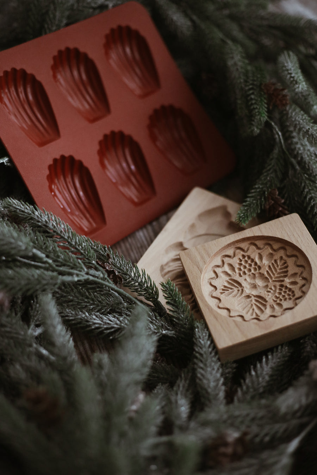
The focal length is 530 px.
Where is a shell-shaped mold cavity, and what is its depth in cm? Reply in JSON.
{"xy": [76, 192], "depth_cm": 49.8}
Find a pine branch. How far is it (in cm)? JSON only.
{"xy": [262, 185], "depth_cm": 45.2}
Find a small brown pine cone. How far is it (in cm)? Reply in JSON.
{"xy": [225, 449], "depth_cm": 31.8}
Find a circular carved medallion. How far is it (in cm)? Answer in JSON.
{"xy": [256, 278], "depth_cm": 40.7}
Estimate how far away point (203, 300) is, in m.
0.394
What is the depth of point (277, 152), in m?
0.462
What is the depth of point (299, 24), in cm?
52.3
